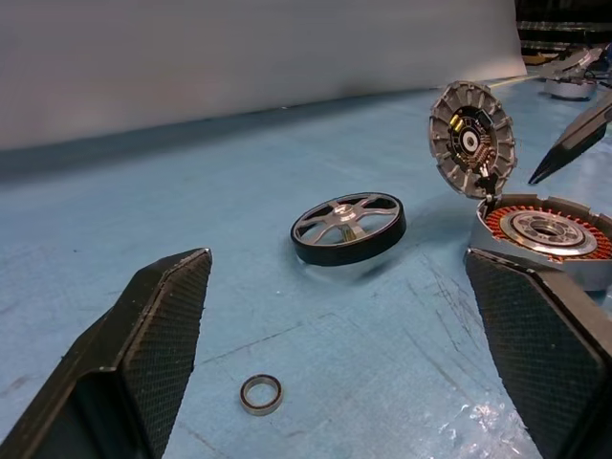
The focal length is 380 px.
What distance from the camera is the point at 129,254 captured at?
0.285 m

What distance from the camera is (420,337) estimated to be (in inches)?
8.26

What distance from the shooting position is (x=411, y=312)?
22.7cm

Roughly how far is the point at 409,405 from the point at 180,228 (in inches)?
9.02

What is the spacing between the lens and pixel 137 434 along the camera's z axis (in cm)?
6.5

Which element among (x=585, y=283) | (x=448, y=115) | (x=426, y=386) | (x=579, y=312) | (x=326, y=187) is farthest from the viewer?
(x=326, y=187)

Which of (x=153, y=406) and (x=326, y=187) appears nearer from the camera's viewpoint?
(x=153, y=406)

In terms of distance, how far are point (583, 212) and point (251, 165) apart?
32.5 centimetres

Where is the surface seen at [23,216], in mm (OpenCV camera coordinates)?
(-265, -13, 345)

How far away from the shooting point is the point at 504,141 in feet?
0.948

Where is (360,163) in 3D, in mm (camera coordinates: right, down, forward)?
(66, -81, 447)

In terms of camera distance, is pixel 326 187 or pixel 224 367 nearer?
pixel 224 367

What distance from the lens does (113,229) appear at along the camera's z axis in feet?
1.050

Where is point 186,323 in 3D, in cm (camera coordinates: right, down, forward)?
(-2.8, 2.2, 8.7)

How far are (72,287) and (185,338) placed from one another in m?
0.212

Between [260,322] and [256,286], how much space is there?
35 millimetres

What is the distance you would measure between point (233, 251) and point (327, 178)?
0.162 meters

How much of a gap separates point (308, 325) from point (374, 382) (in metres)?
0.051

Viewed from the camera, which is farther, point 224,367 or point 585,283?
point 585,283

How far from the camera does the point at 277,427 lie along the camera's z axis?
0.164m

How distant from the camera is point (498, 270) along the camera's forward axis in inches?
3.47

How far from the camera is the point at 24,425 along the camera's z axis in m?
0.053

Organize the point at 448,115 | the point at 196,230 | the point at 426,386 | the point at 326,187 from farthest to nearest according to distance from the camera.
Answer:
the point at 326,187, the point at 196,230, the point at 448,115, the point at 426,386
